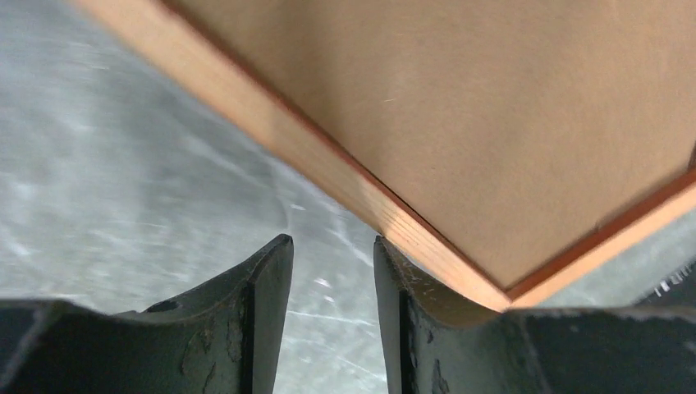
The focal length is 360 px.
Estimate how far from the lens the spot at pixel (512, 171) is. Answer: 147 mm.
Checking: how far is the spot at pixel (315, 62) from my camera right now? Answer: 113 mm.
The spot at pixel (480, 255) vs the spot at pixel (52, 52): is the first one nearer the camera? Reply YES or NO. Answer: NO.
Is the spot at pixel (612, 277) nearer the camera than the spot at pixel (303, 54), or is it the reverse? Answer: The spot at pixel (303, 54).
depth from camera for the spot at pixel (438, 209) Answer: 152 mm.
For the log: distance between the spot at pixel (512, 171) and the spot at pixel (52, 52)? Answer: 167 mm.
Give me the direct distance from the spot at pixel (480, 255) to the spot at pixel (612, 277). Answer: 117 mm.
